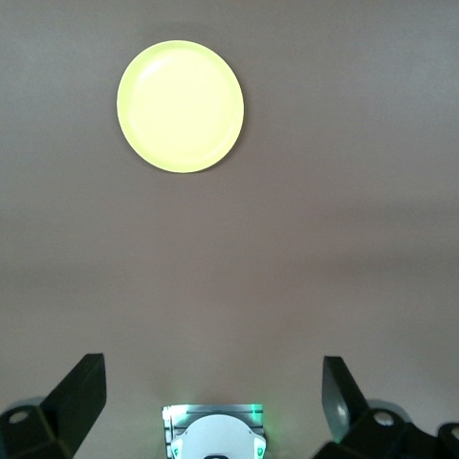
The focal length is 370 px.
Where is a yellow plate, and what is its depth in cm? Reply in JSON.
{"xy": [179, 96], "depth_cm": 54.9}
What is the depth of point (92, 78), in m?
0.543
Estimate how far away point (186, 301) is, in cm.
65.2
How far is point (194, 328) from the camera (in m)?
0.668
